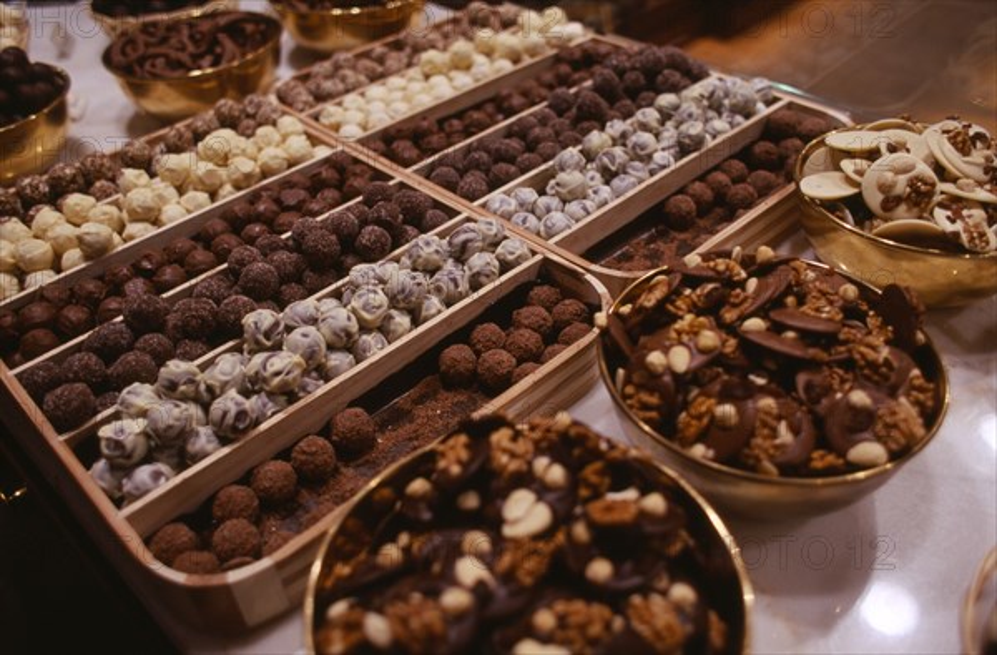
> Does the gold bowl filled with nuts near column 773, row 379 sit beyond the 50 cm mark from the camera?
yes
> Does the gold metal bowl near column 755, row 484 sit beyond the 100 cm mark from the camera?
no
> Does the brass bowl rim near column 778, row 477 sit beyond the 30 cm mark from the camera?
yes
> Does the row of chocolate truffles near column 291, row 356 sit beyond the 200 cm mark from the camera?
no
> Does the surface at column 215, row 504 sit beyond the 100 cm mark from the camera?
no
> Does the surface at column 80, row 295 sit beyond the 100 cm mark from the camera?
no
